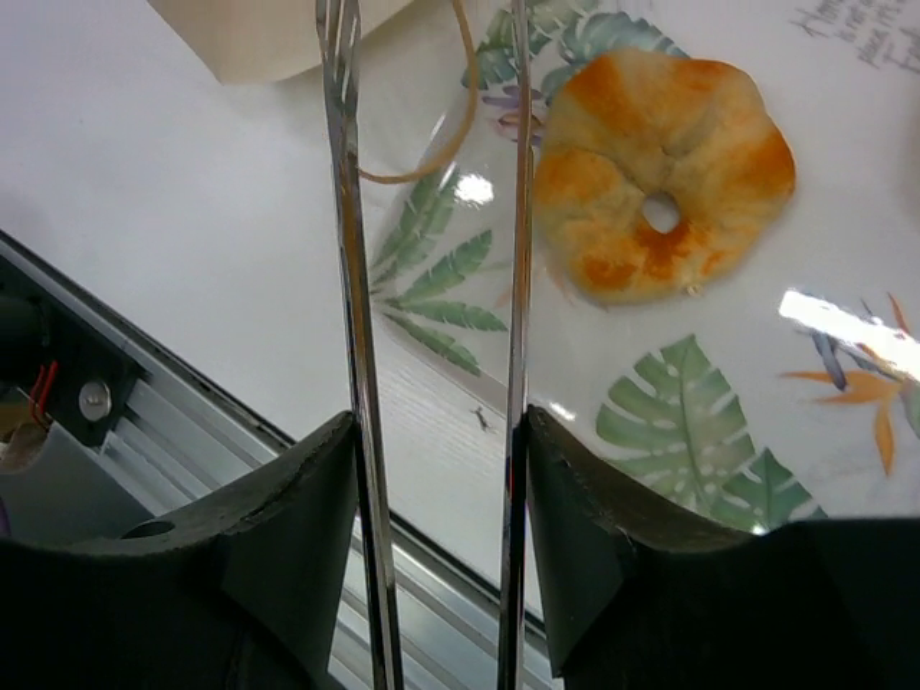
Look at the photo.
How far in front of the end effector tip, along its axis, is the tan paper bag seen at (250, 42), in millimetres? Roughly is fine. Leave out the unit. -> 295
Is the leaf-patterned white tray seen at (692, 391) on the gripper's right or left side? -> right
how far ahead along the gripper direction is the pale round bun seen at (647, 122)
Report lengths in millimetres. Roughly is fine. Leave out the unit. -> 136
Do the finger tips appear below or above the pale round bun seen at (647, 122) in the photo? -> below
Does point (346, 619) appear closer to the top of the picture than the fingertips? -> no
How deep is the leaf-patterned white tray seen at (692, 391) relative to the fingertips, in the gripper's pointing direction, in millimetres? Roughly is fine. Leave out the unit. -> 71
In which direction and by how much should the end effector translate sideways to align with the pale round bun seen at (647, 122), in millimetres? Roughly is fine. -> 81 right
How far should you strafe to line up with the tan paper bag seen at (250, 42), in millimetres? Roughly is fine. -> 127 left
